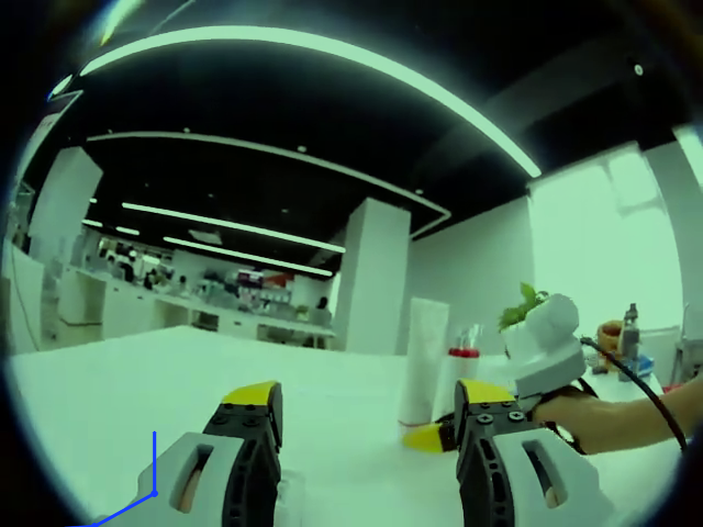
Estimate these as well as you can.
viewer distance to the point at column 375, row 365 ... 81.7 centimeters
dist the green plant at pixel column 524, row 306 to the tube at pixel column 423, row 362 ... 79.1 centimeters
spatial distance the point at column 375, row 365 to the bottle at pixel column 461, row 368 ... 58.4 centimeters
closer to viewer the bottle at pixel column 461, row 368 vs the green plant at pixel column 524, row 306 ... the bottle
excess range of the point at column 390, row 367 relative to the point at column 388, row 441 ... 56.1 centimeters
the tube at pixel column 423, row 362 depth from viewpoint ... 25.7 centimeters
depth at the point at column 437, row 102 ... 138.5 centimeters
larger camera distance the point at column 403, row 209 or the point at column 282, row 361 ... the point at column 403, row 209
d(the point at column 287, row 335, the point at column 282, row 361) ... 284.4 centimeters
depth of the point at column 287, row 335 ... 326.1 centimeters
